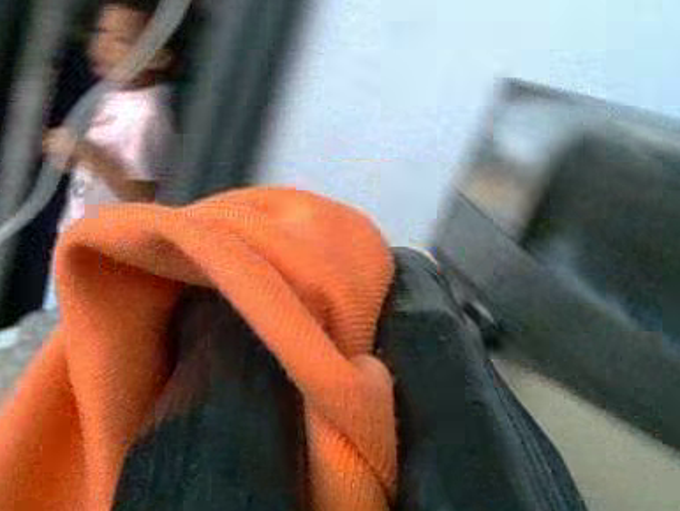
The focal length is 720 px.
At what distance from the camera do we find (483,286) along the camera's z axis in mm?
485

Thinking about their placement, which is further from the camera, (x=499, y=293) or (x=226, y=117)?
(x=226, y=117)

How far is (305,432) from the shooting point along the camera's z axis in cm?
6.3

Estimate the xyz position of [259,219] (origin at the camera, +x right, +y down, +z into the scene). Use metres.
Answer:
(-0.008, -0.004, 0.074)

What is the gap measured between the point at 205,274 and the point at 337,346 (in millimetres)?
15

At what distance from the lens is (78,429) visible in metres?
0.082

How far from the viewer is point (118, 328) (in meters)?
0.076

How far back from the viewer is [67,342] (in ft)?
0.249

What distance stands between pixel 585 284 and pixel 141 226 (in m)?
0.412

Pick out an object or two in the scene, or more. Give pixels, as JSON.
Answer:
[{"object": "person", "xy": [118, 115]}]

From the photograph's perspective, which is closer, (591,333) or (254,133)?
(591,333)

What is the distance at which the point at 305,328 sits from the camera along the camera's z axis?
0.062 m

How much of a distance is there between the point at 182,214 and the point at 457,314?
0.030 metres

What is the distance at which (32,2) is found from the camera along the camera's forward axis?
841 millimetres

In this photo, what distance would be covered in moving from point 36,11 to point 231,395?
923 millimetres

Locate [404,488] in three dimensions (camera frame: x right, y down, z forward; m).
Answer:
(0.005, 0.019, 0.060)

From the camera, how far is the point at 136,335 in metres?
0.077
